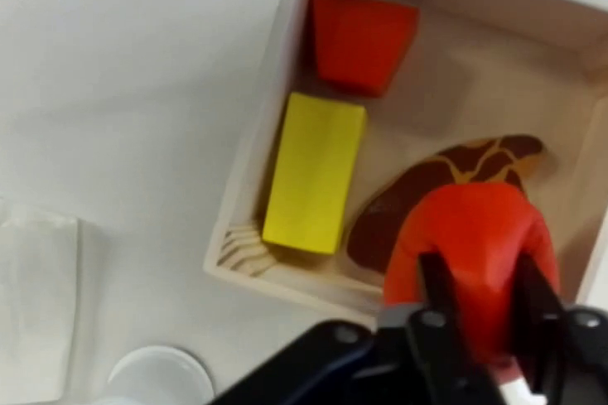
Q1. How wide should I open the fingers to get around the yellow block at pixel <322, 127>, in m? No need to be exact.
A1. 0.03 metres

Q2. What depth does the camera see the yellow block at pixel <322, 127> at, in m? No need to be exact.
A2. 0.23 metres

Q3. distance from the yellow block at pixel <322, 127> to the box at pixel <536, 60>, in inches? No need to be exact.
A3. 4 inches

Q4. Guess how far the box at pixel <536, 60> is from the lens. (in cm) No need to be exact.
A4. 26 centimetres

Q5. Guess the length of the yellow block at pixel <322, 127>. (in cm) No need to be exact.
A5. 6 centimetres

